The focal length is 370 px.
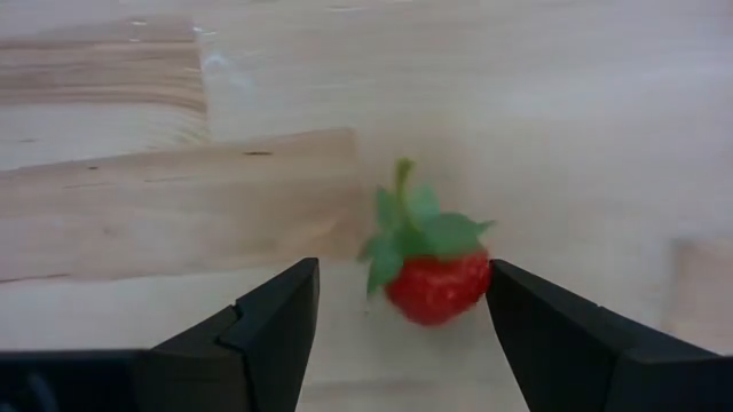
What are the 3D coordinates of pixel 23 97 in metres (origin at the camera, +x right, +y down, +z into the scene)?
(-0.130, -0.042, 0.138)

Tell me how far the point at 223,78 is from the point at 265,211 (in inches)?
1.99

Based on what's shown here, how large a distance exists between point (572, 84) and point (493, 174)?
4.1 centimetres

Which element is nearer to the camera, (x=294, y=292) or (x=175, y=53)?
(x=294, y=292)

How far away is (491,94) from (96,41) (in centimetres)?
14.4

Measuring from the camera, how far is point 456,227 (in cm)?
12.2

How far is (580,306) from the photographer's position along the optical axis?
73 millimetres

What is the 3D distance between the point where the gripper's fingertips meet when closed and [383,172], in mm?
43

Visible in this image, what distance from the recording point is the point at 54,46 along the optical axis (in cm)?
13.5

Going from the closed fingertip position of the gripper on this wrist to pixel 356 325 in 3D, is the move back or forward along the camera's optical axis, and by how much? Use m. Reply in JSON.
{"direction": "forward", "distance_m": 0.037}

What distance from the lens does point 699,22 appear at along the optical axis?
124 millimetres

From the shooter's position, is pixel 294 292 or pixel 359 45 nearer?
pixel 294 292

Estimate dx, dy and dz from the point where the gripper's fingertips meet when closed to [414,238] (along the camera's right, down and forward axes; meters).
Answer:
(0.004, -0.010, 0.010)

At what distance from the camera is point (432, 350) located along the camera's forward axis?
0.481ft

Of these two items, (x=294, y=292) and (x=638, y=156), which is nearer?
(x=294, y=292)

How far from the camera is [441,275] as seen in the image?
10.9 centimetres

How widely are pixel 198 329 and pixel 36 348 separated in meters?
0.15

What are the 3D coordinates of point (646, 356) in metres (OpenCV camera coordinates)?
(0.041, 0.022, 0.055)

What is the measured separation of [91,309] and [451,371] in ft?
0.49

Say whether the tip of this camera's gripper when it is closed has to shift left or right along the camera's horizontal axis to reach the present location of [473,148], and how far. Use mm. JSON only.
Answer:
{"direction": "right", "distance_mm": 27}

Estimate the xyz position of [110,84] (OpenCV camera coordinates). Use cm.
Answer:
(-9.6, -4.7, 13.6)

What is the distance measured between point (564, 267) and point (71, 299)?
196 millimetres

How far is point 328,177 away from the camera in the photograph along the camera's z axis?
0.452 ft

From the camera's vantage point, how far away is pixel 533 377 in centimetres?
8.1

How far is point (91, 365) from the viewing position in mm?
35
